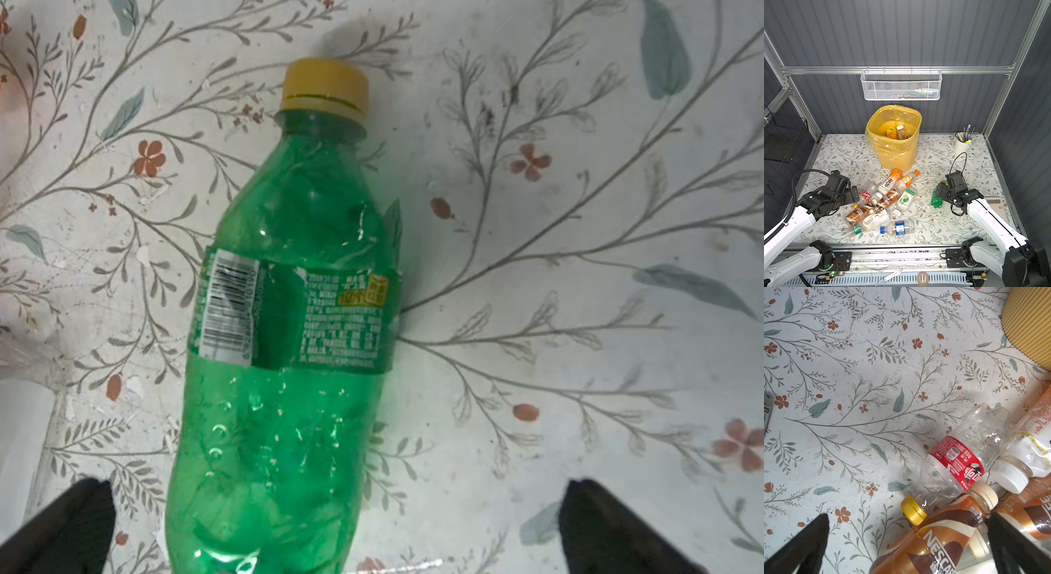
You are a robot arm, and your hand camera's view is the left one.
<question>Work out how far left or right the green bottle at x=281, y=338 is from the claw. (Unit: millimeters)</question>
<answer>left 16mm</answer>
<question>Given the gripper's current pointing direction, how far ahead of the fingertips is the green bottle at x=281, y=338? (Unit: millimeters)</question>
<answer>roughly 49mm</answer>
